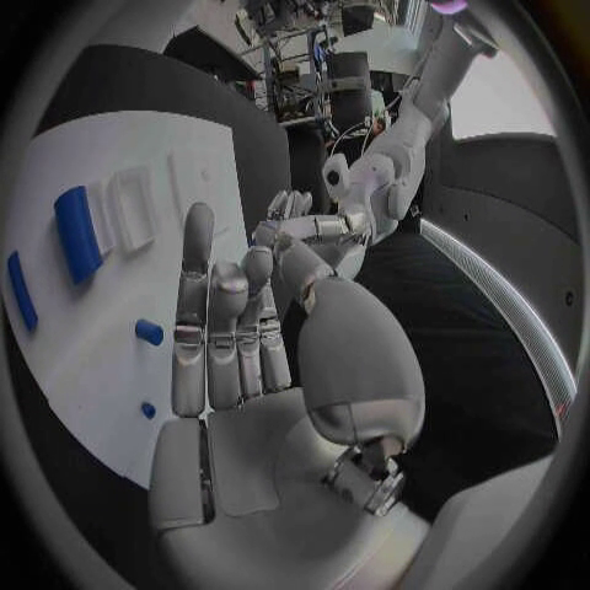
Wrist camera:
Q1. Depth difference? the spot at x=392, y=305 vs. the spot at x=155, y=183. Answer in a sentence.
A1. The distance from the camera to the spot at x=392, y=305 exceeds that to the spot at x=155, y=183 by 39 inches.

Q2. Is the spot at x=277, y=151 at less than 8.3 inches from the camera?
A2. no

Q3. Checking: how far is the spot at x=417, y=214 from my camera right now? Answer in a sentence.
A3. From the lens, the spot at x=417, y=214 is about 89 inches away.

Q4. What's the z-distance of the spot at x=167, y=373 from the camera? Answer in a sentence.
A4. The spot at x=167, y=373 appears at a camera distance of 6 inches.

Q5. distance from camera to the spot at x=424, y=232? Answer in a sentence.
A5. In camera coordinates, the spot at x=424, y=232 has a depth of 87 inches.

